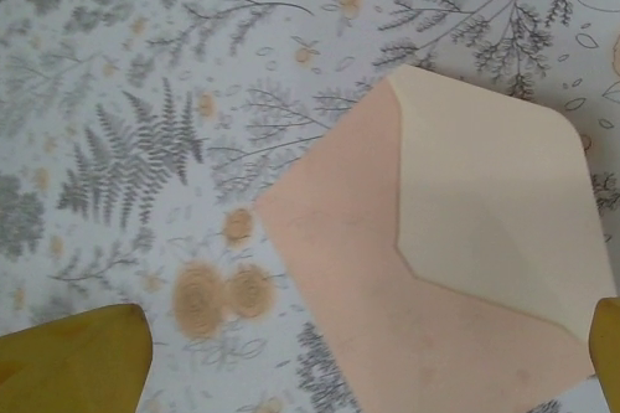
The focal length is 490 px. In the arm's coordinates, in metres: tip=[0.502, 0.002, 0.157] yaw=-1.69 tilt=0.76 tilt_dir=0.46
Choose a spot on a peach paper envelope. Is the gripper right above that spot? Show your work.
Peach paper envelope: pixel (433, 228)
Spot straight below the gripper: (512, 267)
Error right in the image: about -0.035 m
Error up in the image: about 0.018 m
Image right, in the arm's axes = (cos(yaw), sin(yaw)) = (cos(-1.69), sin(-1.69)) = (-0.119, -0.993)
Image up, in the arm's axes = (-sin(yaw), cos(yaw)) = (0.993, -0.119)
Move = error right * image right + error up * image up = -0.035 * (-0.119, -0.993) + 0.018 * (0.993, -0.119) = (0.022, 0.033) m
Goal = tip + move = (0.502, 0.002) + (0.022, 0.033) = (0.524, 0.035) m
Distance to move = sqrt(0.022^2 + 0.033^2) = 0.040 m
Lined up (within 0.02 m)? 0.040 >= 0.02, so no
